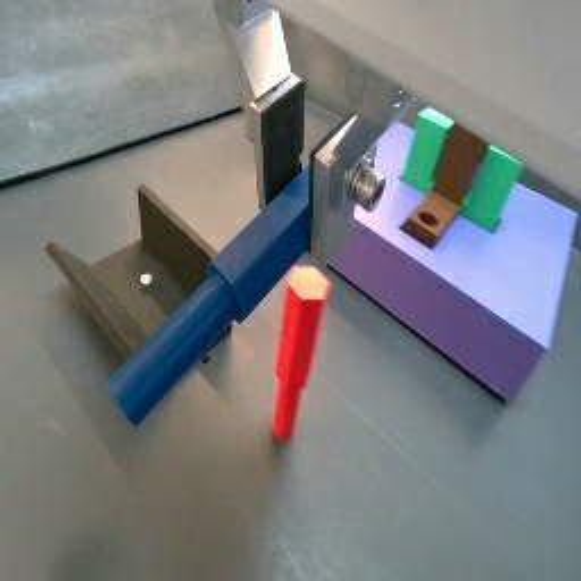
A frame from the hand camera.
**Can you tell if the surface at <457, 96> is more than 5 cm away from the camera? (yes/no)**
yes

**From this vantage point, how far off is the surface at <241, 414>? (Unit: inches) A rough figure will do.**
~10 in

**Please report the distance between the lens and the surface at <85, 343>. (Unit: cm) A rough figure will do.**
~27 cm

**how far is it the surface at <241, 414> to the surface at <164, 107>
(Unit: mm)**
~375 mm

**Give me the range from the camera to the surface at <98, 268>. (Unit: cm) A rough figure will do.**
~31 cm

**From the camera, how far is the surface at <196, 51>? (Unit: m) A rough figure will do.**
~0.54 m

